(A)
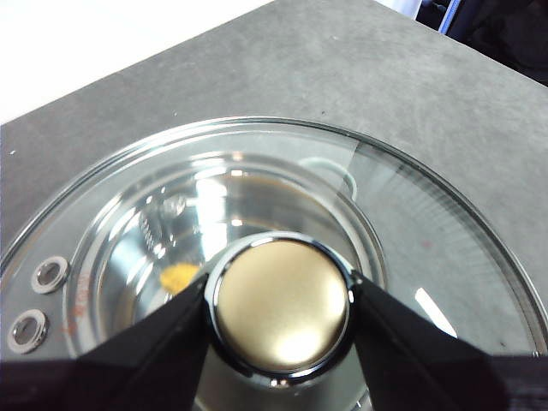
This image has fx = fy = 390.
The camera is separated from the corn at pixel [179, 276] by 22.4 centimeters.
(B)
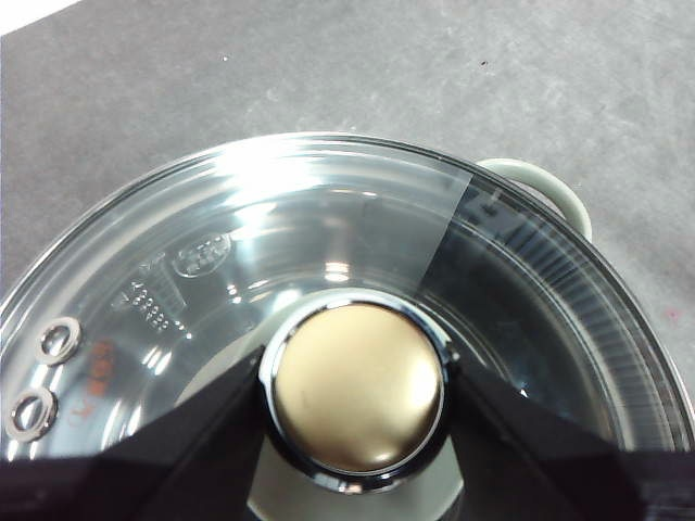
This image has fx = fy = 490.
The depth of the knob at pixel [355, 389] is 10.3 centimeters.
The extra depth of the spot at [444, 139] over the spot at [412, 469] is 30.7 centimeters.
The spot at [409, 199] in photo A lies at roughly 23.8 centimeters from the camera.
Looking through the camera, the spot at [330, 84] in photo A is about 67.4 centimeters away.
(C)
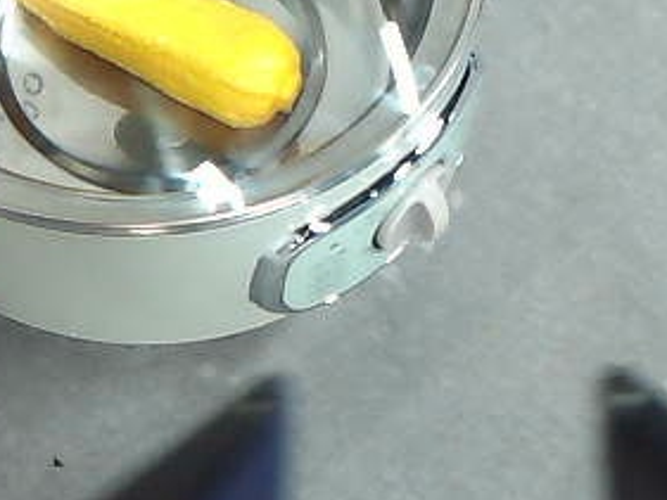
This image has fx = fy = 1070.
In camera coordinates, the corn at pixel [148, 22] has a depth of 40.4 centimeters.
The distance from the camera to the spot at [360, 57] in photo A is 72.9 centimeters.
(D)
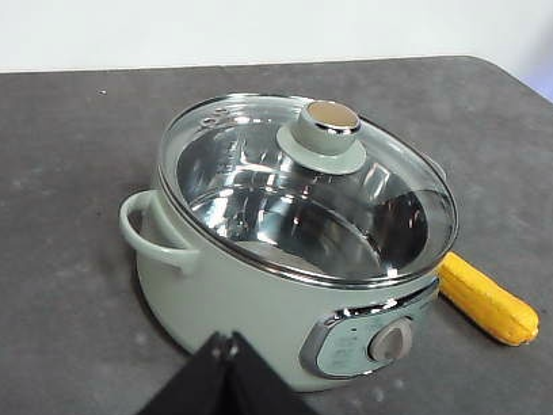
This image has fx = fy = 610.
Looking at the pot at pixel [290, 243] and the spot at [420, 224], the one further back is the pot at pixel [290, 243].
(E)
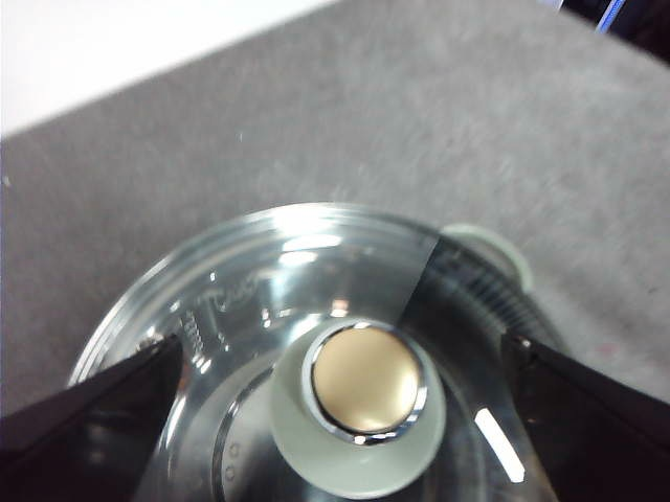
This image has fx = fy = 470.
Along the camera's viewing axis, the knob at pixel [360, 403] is 17.0 centimeters out.
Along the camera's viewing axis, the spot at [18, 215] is 42.4 centimeters out.
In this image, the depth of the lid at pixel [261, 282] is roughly 27.6 centimeters.
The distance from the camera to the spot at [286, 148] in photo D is 45.7 centimeters.
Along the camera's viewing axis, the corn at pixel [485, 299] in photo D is 58.7 centimeters out.
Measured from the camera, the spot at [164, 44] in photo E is 53.0 centimeters away.
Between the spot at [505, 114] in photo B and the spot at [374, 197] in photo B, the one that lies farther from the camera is the spot at [505, 114] in photo B.
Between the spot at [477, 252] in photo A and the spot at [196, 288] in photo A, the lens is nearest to the spot at [196, 288] in photo A.
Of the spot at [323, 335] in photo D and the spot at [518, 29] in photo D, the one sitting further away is the spot at [518, 29] in photo D.
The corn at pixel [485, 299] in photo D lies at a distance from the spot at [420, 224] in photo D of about 12.5 centimeters.
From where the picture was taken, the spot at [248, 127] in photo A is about 24.7 centimeters away.
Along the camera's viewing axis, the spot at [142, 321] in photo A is 9.6 centimeters out.
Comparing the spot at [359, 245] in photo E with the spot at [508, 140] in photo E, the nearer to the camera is the spot at [359, 245] in photo E.
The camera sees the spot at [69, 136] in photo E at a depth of 48.2 centimeters.
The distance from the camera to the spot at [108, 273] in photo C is 35.8 centimeters.
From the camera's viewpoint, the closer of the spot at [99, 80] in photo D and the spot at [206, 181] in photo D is the spot at [206, 181] in photo D.
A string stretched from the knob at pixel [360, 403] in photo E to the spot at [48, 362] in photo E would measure 29.4 centimeters.
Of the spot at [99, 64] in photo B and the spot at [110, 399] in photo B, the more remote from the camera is the spot at [99, 64] in photo B.
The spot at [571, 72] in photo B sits 45.6 centimeters from the camera.
